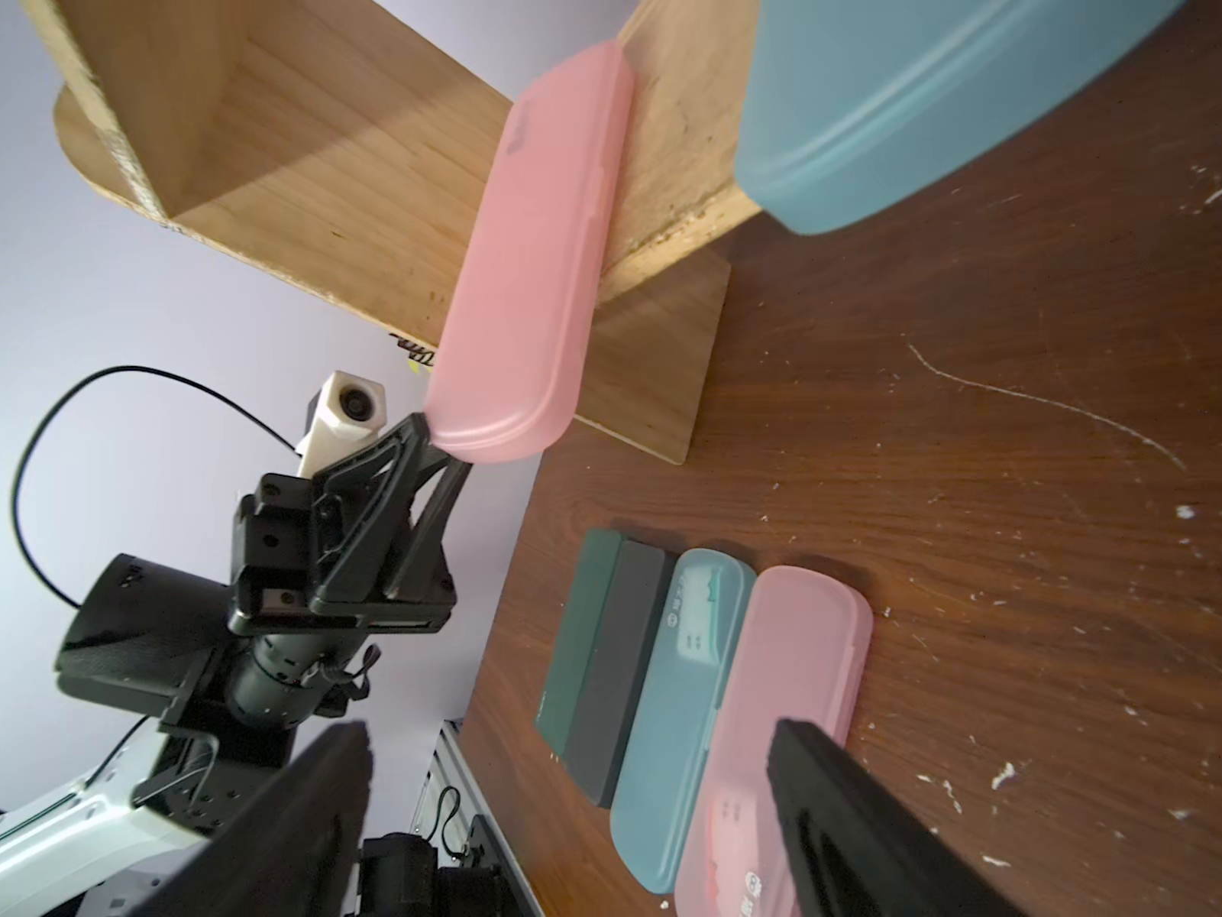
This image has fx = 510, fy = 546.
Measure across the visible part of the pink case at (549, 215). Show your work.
True size ≈ 21.1 cm
Edges: (485, 462), (593, 46)
Size in the image = sqrt((593 - 485)^2 + (462 - 46)^2) = 430 px
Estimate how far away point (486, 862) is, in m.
0.563
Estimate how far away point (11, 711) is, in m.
0.586
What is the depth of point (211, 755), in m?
0.289
